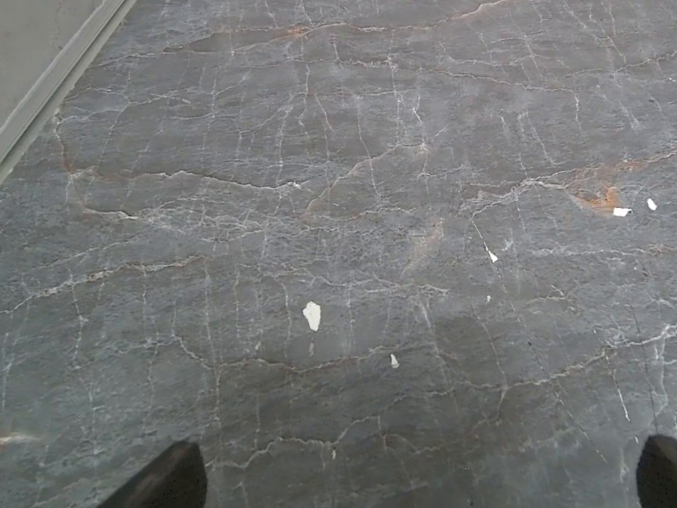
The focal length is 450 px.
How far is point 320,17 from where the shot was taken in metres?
0.251

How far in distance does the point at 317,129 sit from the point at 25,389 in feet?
0.455

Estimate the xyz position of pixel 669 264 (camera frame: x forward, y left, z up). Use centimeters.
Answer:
(15.1, -12.6, -0.4)

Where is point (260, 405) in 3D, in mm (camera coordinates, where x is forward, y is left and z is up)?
(157, 23, -46)

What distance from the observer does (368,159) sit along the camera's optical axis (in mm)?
198

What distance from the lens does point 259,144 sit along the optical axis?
0.212 meters

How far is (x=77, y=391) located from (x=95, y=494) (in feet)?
0.108

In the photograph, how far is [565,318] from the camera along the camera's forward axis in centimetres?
15.0

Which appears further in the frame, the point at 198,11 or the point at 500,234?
the point at 198,11

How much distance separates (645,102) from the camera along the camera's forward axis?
188 millimetres

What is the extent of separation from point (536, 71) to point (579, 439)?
0.162 metres

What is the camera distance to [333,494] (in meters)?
0.141

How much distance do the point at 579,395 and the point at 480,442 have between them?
36 millimetres

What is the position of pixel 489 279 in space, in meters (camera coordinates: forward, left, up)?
(0.162, -0.057, -0.009)

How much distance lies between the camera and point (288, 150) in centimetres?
20.8

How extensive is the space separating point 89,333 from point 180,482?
0.329ft

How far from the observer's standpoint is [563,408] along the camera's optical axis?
13.8cm

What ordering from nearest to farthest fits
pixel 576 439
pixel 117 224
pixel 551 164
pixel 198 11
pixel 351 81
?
pixel 576 439
pixel 551 164
pixel 117 224
pixel 351 81
pixel 198 11

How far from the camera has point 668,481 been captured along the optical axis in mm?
79

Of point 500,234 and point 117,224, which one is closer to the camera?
point 500,234

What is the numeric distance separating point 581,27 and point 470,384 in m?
0.192

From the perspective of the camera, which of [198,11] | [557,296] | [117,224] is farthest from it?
[198,11]
